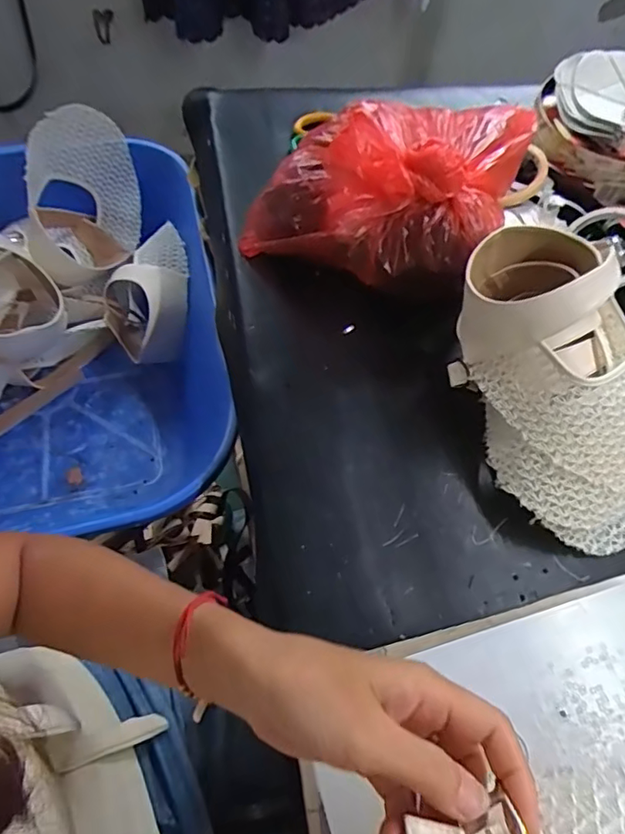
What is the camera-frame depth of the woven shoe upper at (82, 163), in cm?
77.6
